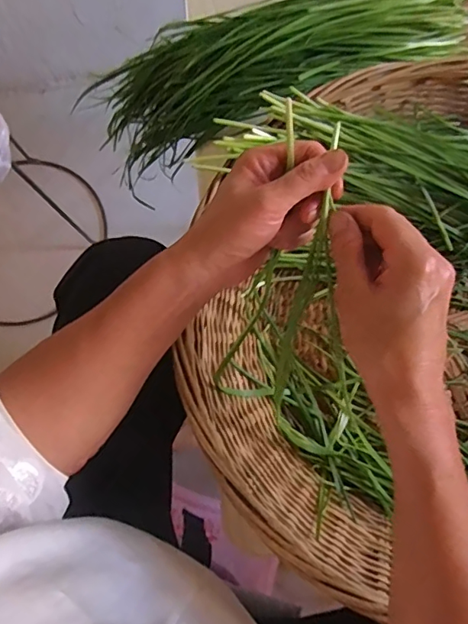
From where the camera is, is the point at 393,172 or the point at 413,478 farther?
the point at 393,172

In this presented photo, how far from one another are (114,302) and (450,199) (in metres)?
0.324

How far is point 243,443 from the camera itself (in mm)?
442

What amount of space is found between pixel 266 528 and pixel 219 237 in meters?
0.224

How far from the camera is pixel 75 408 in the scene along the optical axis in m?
0.370

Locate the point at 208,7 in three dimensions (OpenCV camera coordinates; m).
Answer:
(-0.034, -0.400, 0.641)

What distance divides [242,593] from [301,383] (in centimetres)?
26.9

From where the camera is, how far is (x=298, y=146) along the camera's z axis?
13.79 inches

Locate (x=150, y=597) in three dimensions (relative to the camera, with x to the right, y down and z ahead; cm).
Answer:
(-5.9, 20.1, 36.2)

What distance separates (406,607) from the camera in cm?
32.3

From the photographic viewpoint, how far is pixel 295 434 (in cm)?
46.2

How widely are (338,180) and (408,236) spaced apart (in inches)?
2.49

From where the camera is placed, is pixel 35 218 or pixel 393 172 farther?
pixel 35 218

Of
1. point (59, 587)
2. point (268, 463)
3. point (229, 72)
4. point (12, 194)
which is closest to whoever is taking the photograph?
point (59, 587)

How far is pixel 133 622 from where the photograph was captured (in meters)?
0.332

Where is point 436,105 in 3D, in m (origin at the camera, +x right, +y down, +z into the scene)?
(0.204, -0.207, 0.498)

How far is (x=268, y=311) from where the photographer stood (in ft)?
1.665

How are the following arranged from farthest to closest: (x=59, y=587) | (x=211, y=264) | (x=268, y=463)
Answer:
(x=268, y=463) > (x=211, y=264) > (x=59, y=587)

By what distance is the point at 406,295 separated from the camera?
11.90 inches

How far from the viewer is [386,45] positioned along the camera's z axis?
0.529 metres

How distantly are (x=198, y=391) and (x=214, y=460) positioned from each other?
2.28 inches

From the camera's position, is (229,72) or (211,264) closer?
(211,264)

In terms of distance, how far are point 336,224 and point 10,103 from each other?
90.7cm
